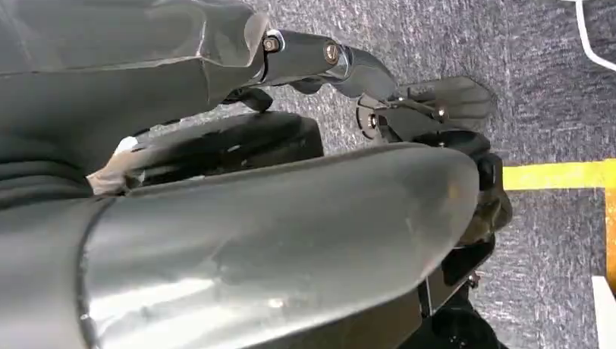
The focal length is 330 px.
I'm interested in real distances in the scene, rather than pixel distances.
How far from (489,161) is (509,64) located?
0.378 meters

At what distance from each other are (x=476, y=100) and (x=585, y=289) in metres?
0.371

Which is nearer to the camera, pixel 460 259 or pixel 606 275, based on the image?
pixel 460 259

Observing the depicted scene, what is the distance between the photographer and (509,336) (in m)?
0.637

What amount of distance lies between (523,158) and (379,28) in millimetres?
326

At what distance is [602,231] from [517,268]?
0.144 m

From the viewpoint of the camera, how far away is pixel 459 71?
52.5 centimetres

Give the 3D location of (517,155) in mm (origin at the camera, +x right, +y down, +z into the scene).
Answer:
(342, -32, 522)

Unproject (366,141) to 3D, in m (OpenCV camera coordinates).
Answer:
(0.117, -0.066, 0.653)

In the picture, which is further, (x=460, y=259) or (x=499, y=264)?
(x=499, y=264)

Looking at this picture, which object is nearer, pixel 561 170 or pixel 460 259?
pixel 460 259

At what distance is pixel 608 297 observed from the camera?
50.9cm

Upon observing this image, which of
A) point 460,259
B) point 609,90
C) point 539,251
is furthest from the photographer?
point 539,251

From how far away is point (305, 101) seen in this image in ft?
2.259

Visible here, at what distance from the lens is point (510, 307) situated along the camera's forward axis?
2.016ft

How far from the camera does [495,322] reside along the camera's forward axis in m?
0.642

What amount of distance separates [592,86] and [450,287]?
445 millimetres

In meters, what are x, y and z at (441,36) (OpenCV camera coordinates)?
(0.218, -0.224, 0.522)

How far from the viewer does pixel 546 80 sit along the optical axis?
18.44 inches

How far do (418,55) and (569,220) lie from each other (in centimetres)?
36.5

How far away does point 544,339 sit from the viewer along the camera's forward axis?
602 millimetres

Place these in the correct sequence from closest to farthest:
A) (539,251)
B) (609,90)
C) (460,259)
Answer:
(460,259) → (609,90) → (539,251)

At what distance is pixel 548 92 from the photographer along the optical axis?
0.473 m
